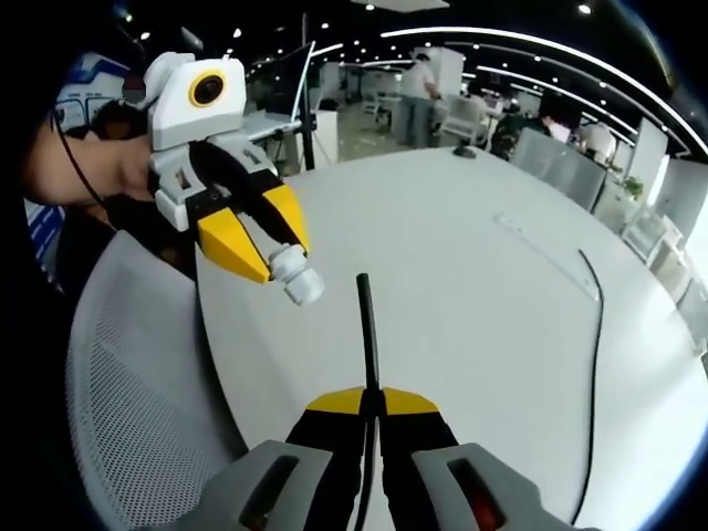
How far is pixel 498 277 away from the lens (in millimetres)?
333

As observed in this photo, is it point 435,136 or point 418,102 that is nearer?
point 418,102

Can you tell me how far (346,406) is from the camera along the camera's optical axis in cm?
8.1

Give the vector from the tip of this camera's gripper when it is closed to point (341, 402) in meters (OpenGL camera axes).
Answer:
(-0.013, 0.011, 0.041)

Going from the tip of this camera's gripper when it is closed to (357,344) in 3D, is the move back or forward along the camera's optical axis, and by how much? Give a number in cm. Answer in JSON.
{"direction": "forward", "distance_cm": 13.1}

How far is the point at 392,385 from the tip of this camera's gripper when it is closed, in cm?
11.3

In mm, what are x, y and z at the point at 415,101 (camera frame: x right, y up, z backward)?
(690, 2367, -2479)

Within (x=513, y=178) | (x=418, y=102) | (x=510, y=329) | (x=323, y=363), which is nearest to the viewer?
(x=323, y=363)

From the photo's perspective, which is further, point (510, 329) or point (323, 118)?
point (323, 118)

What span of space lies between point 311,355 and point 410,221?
0.994ft

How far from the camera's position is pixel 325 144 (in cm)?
177.2

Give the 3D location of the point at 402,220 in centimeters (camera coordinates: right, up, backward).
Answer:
(7.1, 10.4, -43.1)

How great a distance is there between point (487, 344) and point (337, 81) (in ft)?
19.331

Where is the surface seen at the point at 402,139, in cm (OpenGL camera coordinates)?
(56.2, 202.9, -305.1)

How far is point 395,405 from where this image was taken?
0.081 meters

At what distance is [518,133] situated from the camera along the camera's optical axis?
1.537 m

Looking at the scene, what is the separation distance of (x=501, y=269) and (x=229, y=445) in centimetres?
45.5

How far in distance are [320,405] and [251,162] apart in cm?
15.7

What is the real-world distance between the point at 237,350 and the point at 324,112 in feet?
6.704

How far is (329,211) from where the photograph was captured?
0.450m

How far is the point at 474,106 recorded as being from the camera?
2027 mm

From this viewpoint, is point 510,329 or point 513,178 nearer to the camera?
point 510,329

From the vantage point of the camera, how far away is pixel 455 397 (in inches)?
8.26

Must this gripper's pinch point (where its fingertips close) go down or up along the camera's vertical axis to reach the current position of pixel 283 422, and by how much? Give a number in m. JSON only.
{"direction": "down", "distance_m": 0.084}

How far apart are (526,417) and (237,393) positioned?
1.061 ft

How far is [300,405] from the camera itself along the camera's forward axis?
0.204 m

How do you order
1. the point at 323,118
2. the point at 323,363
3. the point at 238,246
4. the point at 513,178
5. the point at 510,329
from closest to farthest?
1. the point at 238,246
2. the point at 323,363
3. the point at 510,329
4. the point at 513,178
5. the point at 323,118
